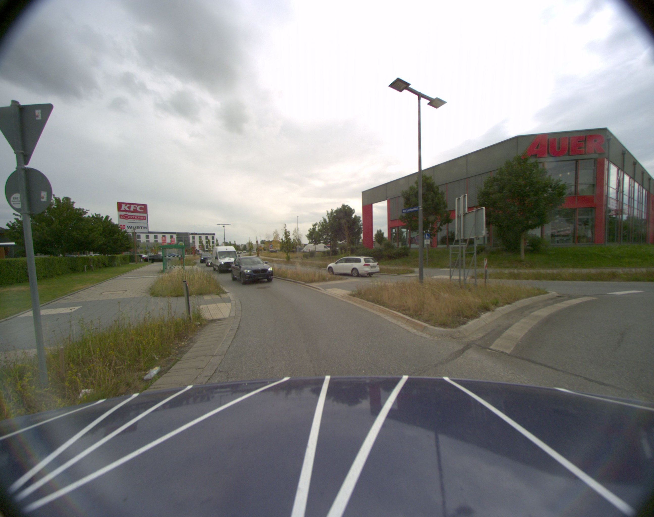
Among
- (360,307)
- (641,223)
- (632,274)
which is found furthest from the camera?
(641,223)

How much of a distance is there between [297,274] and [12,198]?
1241cm

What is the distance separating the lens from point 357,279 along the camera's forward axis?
15689 millimetres

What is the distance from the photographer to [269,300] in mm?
9298

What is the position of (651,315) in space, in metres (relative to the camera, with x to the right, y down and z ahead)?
(7.99, 1.34, 5.67)

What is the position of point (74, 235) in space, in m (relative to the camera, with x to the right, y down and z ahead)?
(-20.43, -2.05, 18.47)

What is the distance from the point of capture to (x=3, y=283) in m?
11.8

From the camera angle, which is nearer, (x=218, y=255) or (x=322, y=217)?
(x=218, y=255)

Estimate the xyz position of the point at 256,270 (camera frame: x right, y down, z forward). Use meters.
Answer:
(-4.29, 0.57, 13.68)

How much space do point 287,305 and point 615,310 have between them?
9.50 meters

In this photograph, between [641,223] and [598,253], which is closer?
[598,253]

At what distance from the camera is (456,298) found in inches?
282

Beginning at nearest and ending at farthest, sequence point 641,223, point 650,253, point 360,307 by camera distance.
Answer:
point 360,307
point 650,253
point 641,223

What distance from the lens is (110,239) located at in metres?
27.2

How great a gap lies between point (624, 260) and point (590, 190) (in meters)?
10.3

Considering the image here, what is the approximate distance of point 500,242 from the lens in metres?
22.3

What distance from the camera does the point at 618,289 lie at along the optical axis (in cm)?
947

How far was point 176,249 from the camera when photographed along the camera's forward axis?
2031 cm

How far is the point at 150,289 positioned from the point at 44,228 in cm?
1472

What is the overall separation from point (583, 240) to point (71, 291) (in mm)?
38944

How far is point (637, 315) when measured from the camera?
567 centimetres

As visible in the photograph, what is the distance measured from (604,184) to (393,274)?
22.8 metres

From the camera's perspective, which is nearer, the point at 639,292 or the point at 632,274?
the point at 639,292
